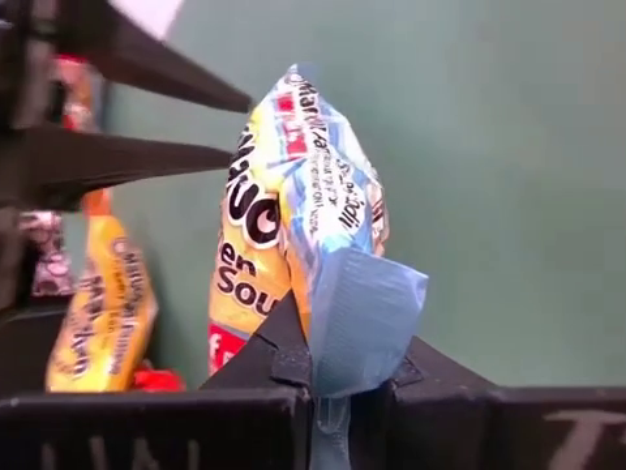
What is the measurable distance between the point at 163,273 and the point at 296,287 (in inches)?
8.75

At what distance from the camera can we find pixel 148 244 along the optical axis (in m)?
0.300

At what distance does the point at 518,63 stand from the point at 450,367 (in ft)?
0.368

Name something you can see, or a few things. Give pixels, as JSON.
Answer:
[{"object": "orange-and-red packet", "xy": [291, 222]}]

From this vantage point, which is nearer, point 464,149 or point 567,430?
point 567,430

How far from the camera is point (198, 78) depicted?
166 millimetres

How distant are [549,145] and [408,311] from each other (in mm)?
93

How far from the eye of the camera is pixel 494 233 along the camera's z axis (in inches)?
5.58

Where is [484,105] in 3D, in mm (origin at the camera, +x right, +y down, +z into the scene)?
(57, -43, 144)

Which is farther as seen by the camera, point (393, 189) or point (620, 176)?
point (393, 189)

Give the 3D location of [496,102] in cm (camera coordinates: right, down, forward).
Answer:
(6.0, -4.3, 14.2)

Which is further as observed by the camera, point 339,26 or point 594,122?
point 339,26

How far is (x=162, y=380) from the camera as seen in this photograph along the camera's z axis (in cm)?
21.2

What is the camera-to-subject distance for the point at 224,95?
17.0 centimetres

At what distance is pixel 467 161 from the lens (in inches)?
5.84

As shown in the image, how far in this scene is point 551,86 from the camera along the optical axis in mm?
131

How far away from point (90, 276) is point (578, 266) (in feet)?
0.874

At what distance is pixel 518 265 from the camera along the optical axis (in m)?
0.137
